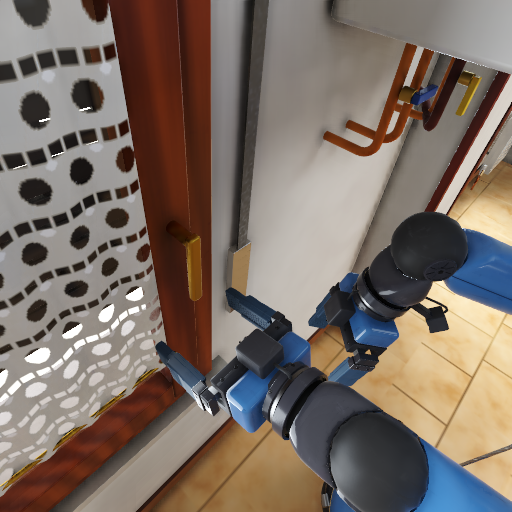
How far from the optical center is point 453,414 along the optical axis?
1.52 m

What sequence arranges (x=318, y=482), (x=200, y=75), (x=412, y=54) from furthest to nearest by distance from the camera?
(x=318, y=482)
(x=412, y=54)
(x=200, y=75)

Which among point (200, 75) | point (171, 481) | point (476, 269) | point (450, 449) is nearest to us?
point (476, 269)

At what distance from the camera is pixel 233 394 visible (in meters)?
0.33

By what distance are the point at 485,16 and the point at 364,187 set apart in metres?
0.67

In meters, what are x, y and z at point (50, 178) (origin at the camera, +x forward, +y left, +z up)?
(0.305, 0.172, 0.065)

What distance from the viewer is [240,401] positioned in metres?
0.32

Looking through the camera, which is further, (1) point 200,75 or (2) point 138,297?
(2) point 138,297

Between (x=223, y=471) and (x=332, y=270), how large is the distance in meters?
0.82

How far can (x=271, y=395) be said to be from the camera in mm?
325

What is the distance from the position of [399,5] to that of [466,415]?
1.60 metres

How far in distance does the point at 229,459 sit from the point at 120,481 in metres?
0.52

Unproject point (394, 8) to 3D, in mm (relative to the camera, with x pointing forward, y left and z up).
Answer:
(465, -177, 317)

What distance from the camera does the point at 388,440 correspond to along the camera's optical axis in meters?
0.27

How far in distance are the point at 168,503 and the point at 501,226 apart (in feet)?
8.33

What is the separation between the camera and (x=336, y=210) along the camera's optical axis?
100.1 centimetres

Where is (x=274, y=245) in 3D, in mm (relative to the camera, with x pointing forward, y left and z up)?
(825, -42, 24)

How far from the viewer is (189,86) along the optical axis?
1.291 feet

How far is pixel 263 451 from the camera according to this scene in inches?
53.31

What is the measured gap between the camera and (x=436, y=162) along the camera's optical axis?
1074mm

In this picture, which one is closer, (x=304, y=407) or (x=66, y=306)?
(x=304, y=407)

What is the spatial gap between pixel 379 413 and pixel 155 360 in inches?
16.20

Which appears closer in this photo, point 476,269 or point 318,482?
point 476,269
